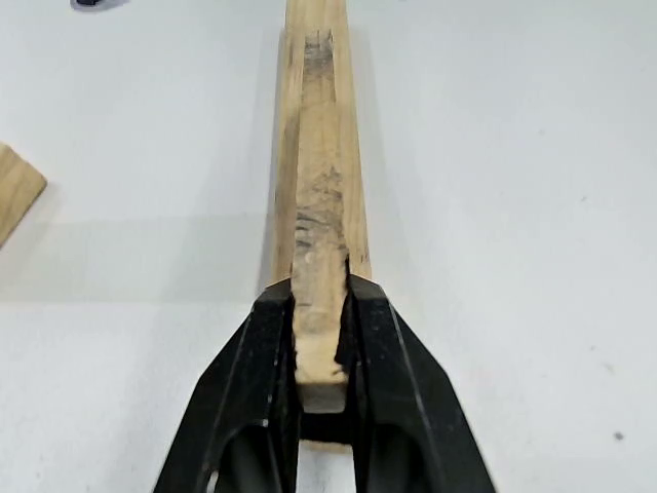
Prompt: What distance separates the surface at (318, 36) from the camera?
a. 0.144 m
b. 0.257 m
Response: a. 0.144 m

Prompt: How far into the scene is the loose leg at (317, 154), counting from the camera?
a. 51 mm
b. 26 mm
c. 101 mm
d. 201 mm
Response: c. 101 mm

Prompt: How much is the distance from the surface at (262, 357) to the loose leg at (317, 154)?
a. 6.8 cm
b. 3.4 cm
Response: a. 6.8 cm

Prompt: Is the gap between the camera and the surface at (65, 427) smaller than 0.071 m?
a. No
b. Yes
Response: a. No

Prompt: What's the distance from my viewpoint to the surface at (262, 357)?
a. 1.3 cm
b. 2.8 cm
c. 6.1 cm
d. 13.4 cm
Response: c. 6.1 cm

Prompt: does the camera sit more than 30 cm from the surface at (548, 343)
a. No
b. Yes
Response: a. No

